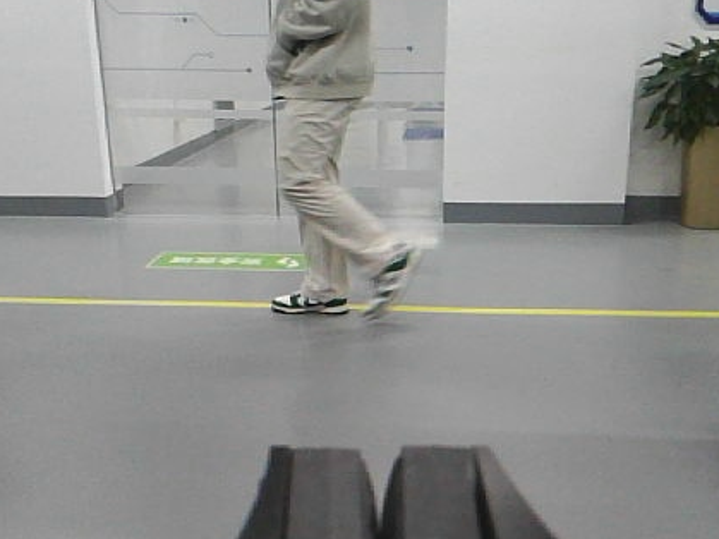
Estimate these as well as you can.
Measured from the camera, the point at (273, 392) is 2.39 meters away.
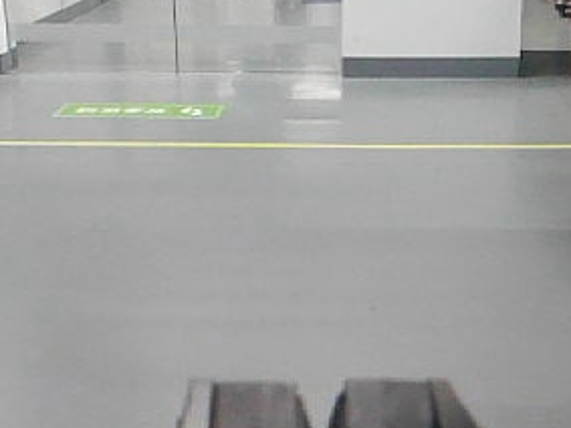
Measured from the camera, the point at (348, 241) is 2.85 meters away.
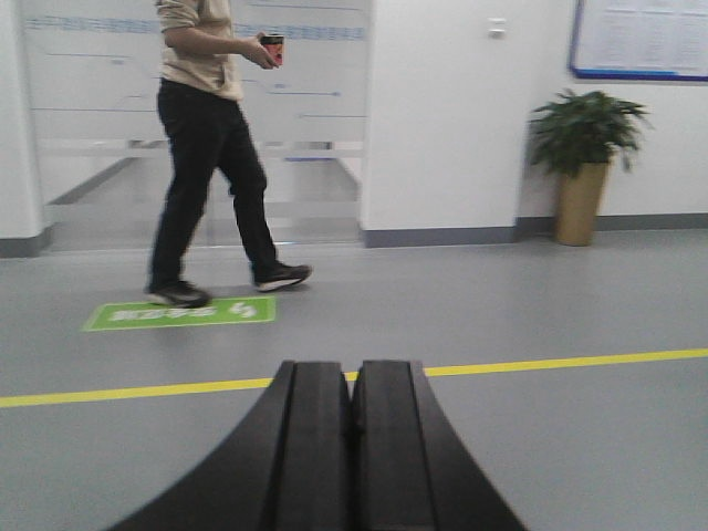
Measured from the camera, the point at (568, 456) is 1.46 meters away.
